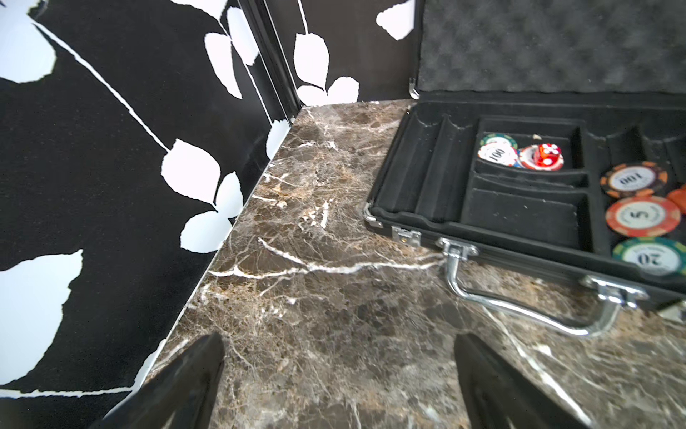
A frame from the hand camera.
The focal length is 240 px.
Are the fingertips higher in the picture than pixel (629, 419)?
Yes.
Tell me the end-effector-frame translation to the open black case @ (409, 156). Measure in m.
Right 0.10 m / up 0.00 m / forward 0.25 m.
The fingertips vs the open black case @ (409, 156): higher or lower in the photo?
Lower.
